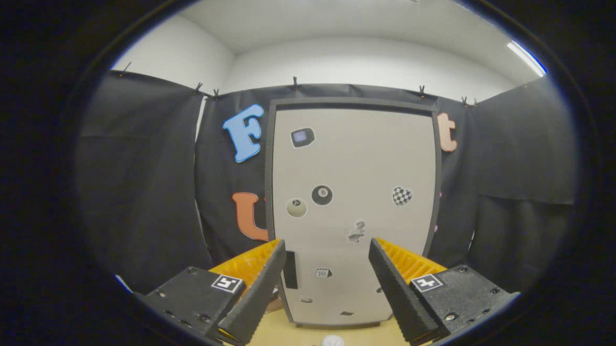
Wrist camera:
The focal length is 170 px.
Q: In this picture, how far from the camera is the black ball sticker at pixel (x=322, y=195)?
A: 0.312 metres
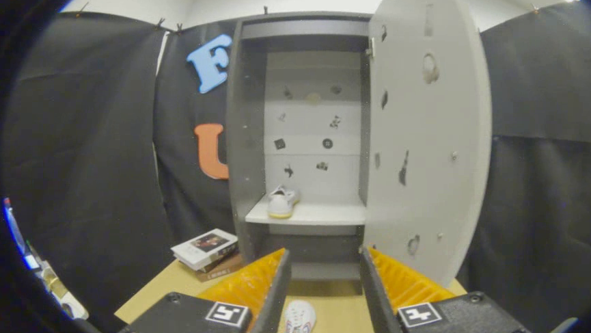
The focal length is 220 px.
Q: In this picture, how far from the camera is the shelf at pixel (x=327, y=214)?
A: 0.602 metres
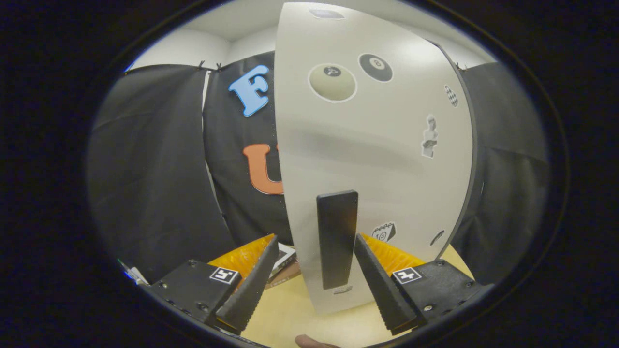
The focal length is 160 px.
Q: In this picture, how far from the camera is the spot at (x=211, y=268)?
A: 0.068 metres
